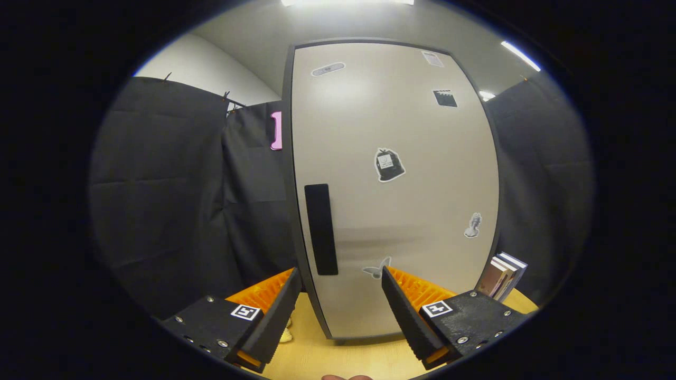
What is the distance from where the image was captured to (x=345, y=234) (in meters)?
0.240

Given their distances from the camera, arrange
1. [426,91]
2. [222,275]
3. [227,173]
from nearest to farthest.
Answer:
[426,91] < [222,275] < [227,173]

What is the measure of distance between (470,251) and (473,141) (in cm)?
21.8

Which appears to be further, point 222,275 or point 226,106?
point 226,106

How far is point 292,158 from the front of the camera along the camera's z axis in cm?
23.0

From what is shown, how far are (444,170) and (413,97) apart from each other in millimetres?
138

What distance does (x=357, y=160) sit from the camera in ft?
0.743

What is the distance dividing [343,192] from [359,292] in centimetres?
19.5

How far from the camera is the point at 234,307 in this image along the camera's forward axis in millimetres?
61

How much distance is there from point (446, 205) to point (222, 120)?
5.021ft

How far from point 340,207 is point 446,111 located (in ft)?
0.793

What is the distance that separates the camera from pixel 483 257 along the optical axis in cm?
23.4

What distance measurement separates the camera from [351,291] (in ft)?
0.828

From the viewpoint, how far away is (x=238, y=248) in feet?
2.766

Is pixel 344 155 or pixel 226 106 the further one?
pixel 226 106

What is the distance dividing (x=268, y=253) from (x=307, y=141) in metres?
0.879

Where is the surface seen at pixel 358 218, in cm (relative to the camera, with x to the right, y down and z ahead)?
(2.1, 3.5, 23.6)

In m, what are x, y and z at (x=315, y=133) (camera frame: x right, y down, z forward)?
(-0.040, -0.102, 0.225)

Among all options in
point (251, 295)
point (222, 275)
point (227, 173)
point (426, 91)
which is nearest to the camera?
point (251, 295)

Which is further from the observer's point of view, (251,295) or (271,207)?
(271,207)

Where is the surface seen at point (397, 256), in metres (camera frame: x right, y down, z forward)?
(0.083, 0.105, 0.241)

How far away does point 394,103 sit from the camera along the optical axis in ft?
0.698

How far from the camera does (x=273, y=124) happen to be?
3.602ft
